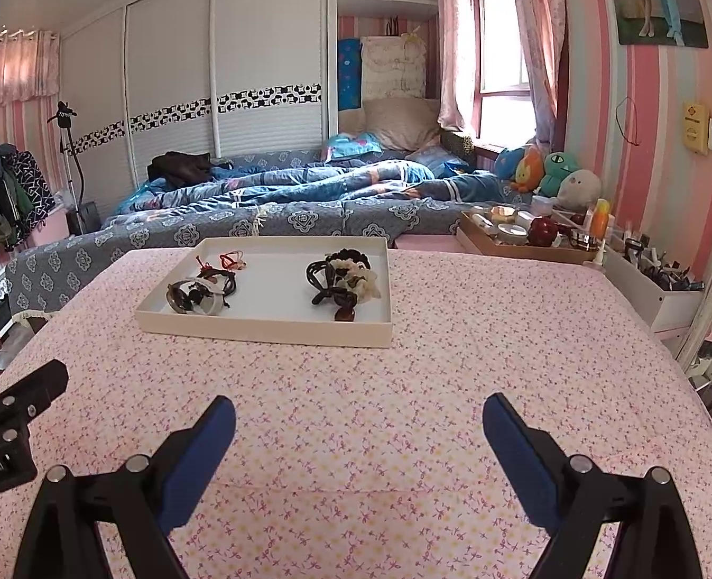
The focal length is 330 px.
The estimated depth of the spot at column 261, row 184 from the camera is 1.588 m.
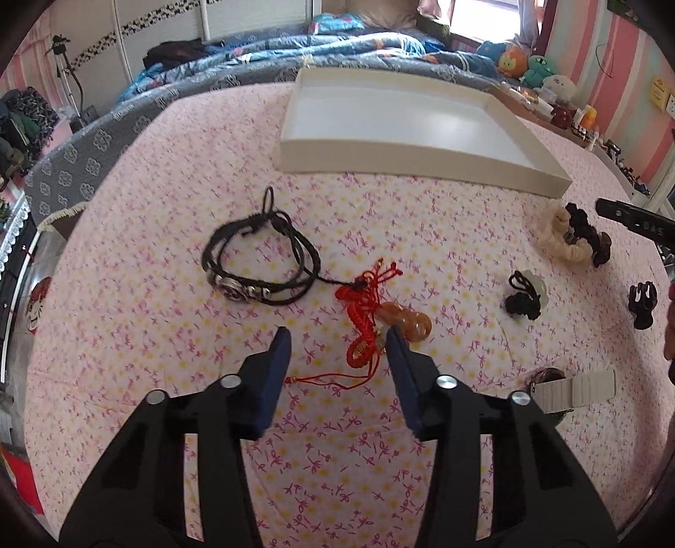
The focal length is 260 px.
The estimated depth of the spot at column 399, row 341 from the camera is 0.101 m.
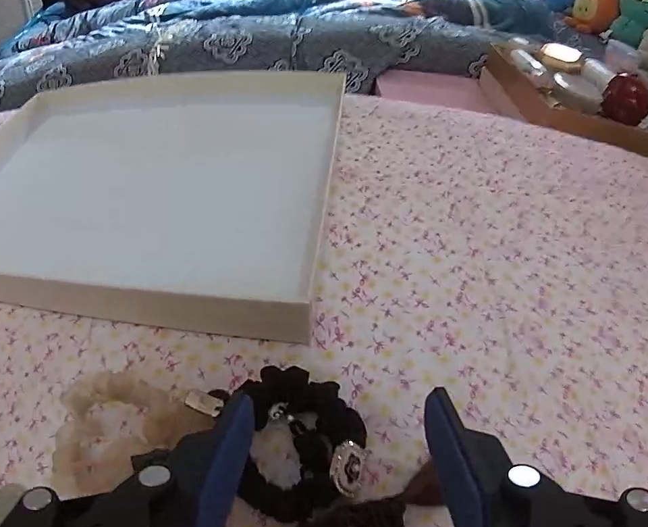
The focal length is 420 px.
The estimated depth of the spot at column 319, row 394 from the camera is 0.167 m.
